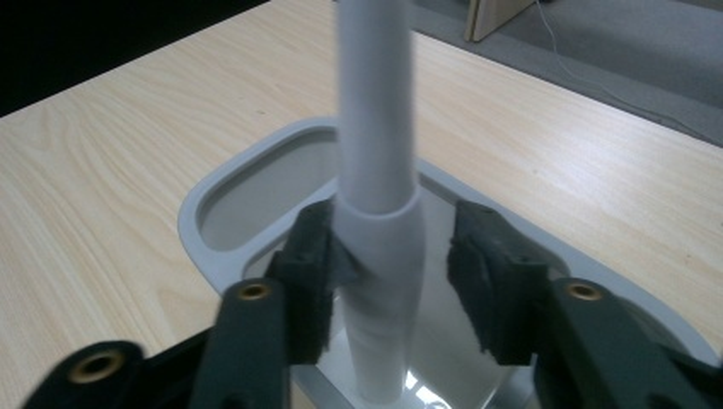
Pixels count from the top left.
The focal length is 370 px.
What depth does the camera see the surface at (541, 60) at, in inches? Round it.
Somewhere near 64 in.
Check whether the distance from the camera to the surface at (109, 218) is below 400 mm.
Yes.
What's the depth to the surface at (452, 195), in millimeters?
Somewhere near 124 mm.
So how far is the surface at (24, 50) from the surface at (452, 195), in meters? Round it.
Around 0.56 m.
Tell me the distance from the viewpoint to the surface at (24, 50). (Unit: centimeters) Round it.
Close to 44 cm.
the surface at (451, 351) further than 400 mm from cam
No.
